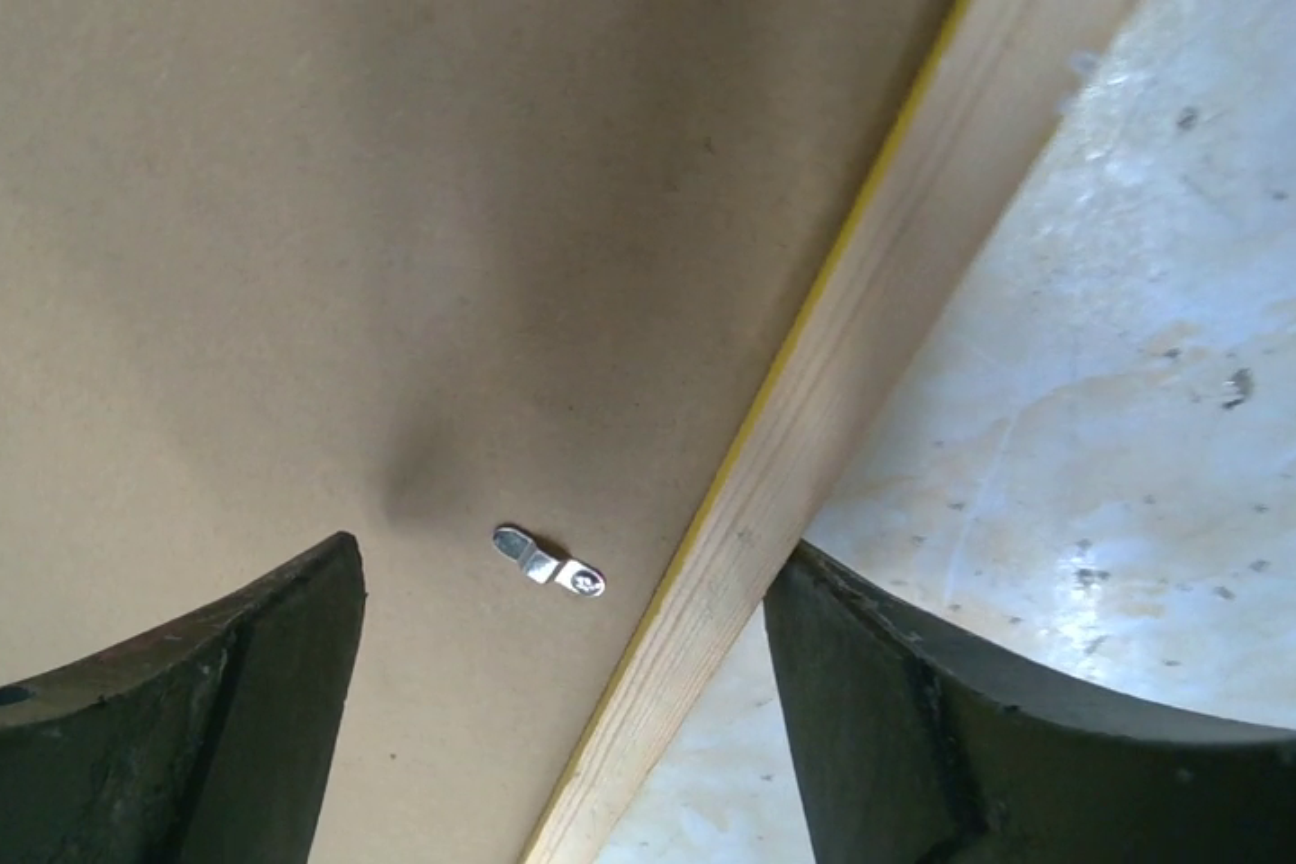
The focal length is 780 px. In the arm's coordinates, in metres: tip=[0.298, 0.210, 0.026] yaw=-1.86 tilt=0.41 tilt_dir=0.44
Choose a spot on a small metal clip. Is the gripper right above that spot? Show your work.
Small metal clip: at (557, 571)
Going straight down, the gripper lands at: (571, 523)
Error right in the image ~ -0.003 m
Error up in the image ~ -0.013 m
Image right, in the arm's axes = (cos(yaw), sin(yaw)) = (cos(-1.86), sin(-1.86)) = (-0.285, -0.958)
Image up, in the arm's axes = (-sin(yaw), cos(yaw)) = (0.958, -0.285)
Move = error right * image right + error up * image up = -0.003 * (-0.285, -0.958) + (-0.013) * (0.958, -0.285) = (-0.012, 0.007) m
Goal = tip + move = (0.298, 0.210) + (-0.012, 0.007) = (0.286, 0.217) m
Distance to move = sqrt((-0.012)**2 + 0.007**2) = 0.014 m
Lined up (within 0.02 m)? 0.014 < 0.02, so yes
